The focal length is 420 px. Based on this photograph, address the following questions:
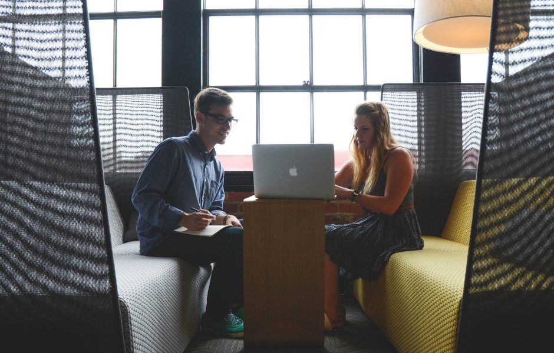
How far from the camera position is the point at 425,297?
1430 mm

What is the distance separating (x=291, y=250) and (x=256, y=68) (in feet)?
5.47

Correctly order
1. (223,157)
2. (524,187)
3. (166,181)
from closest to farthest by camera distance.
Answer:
(524,187) < (166,181) < (223,157)

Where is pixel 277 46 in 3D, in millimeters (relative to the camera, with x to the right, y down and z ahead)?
(6, -932, 3023)

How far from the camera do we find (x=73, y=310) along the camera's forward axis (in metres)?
1.02

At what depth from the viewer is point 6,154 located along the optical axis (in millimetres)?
978

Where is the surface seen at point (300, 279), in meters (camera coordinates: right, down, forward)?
(0.10, 0.43, 1.75)

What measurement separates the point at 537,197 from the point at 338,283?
4.12ft

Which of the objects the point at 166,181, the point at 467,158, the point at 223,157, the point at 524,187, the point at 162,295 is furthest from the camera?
the point at 223,157

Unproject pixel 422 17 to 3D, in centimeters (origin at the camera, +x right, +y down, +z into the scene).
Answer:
(63, -69, 184)

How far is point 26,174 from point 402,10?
9.05ft

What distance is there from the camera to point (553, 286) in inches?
37.8

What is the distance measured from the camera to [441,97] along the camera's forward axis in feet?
8.43

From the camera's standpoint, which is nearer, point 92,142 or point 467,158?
point 92,142

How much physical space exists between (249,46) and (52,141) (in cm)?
224

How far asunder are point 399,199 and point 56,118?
1515 millimetres

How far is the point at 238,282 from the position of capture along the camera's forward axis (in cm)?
202

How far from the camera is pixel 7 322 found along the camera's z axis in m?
1.03

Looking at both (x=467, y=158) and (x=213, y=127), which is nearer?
(x=213, y=127)

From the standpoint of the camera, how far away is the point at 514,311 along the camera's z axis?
967 mm

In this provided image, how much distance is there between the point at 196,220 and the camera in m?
1.82

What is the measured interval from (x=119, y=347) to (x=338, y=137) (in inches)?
87.1

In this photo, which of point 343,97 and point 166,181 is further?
point 343,97
